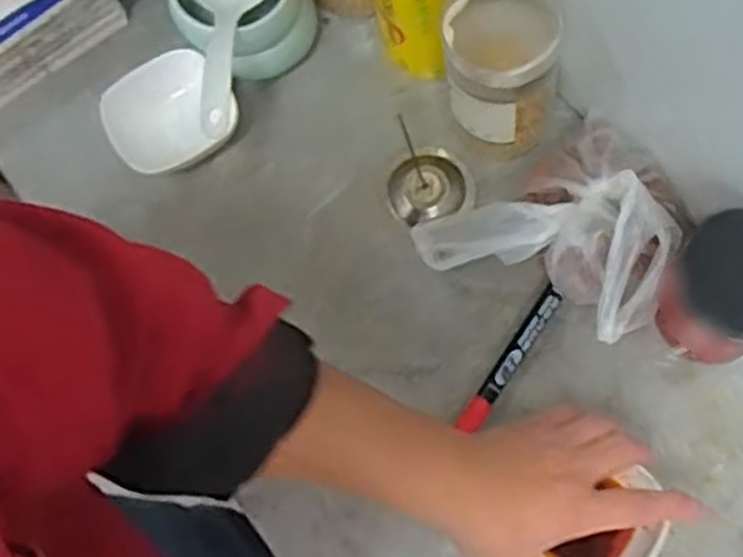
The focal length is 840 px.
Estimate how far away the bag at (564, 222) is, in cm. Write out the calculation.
Edge pixels: (436, 271), (636, 144)
Physical span ≈ 17.9 cm
Span in pixels = √((636 − 436)² + (271 − 144)²) = 237 px
Depth = focal length × physical span / span in pixels = 840 × 17.9 / 237 = 63.4 cm
